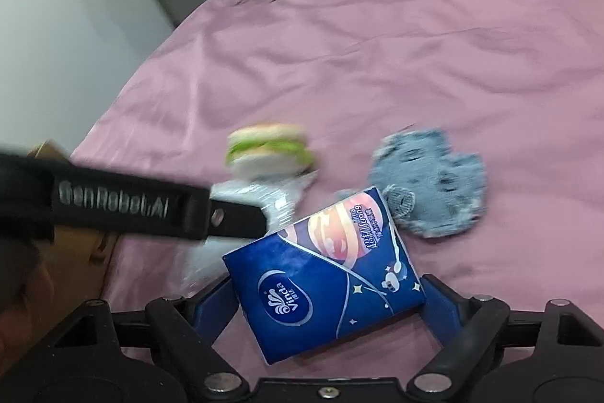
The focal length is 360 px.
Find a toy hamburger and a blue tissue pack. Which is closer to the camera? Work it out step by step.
Toy hamburger: pixel (268, 153), depth ≈ 19.5 cm
Blue tissue pack: pixel (322, 274), depth ≈ 12.5 cm
Depths: 12.5 < 19.5
Answer: blue tissue pack
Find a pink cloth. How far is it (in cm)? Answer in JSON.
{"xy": [509, 68], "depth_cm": 21.3}
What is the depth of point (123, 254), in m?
0.24
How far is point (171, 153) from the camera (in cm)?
29.4
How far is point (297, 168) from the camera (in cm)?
21.0
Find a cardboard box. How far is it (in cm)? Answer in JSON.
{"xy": [78, 246], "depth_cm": 21.8}
